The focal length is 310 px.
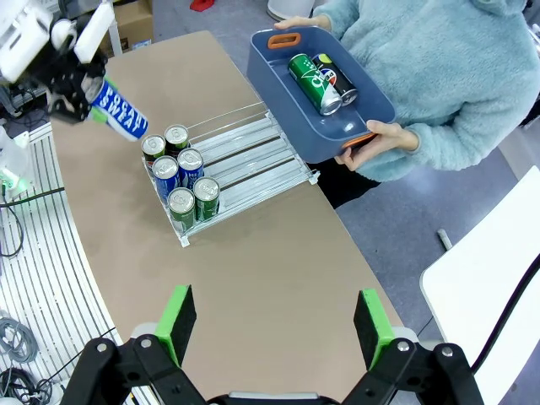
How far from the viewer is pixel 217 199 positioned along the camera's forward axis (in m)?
0.59

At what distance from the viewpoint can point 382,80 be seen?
0.55 m

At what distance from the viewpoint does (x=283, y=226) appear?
719 mm

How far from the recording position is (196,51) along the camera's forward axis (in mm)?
885

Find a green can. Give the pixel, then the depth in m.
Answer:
(314,80), 0.549 m

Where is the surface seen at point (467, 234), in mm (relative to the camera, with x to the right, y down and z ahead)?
(650, 83, 847)

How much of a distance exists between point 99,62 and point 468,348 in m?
1.12

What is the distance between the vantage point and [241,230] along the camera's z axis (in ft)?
2.28

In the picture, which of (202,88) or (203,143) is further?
(202,88)

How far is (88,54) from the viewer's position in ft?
0.84

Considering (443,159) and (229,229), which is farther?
(229,229)

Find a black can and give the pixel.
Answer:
[337,80]

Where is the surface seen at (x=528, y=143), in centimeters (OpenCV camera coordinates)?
(320.8, -82.4, 270.1)

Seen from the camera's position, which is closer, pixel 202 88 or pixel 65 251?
pixel 65 251

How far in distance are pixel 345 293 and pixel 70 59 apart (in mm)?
704

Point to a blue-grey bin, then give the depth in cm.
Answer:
(363,109), 57.7 cm

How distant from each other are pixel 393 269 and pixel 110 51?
92.32 inches

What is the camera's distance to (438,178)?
81.90 inches

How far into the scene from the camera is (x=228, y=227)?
693mm

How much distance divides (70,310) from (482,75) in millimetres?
1067
